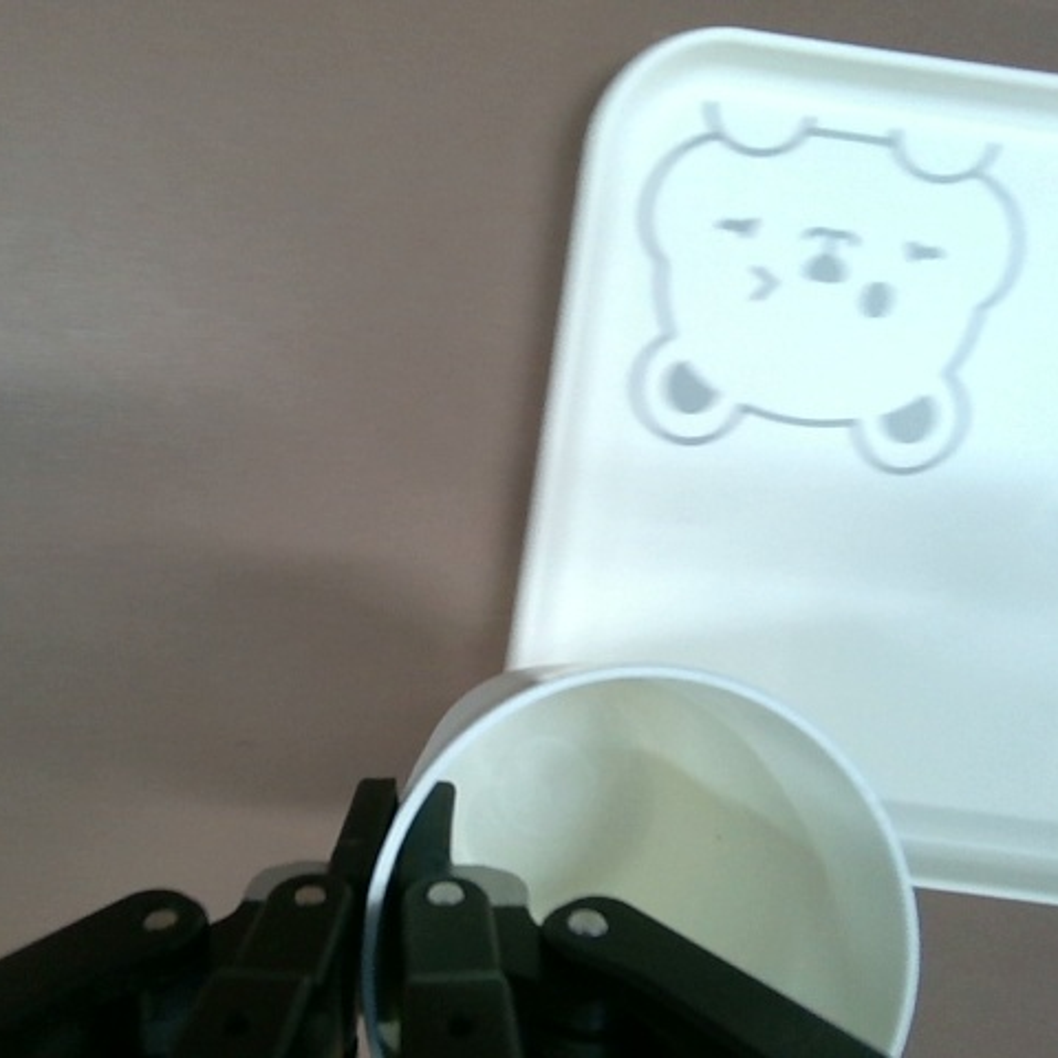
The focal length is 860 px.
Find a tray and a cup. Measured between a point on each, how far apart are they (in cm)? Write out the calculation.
Tray: pixel (847, 446), depth: about 23.8 cm
Cup: pixel (660, 787), depth: about 19.2 cm
Gap across the image: about 10.4 cm
Depth gap = 23.8 - 19.2 = 4.6 cm
Straight-line distance = sqrt(gap across the image^2 + depth gap^2) = sqrt(10.4^2 + 4.6^2) = 11.4 cm
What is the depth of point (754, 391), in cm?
23.6
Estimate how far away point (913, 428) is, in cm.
23.7
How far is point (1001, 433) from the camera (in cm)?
23.7
